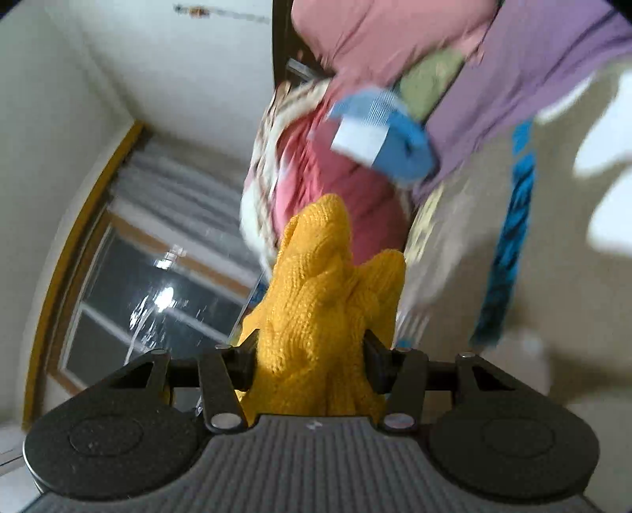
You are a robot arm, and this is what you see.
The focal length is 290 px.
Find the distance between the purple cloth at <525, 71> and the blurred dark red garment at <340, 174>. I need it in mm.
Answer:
About 329 millimeters.
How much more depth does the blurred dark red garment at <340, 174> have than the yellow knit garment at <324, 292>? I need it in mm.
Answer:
About 352 millimeters.
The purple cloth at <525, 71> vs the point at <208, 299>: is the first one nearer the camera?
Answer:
Yes.
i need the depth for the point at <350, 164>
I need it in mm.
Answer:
About 445 millimeters.
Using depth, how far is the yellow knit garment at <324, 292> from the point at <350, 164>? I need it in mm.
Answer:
About 380 millimeters.
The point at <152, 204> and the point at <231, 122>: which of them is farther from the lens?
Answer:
The point at <152, 204>.
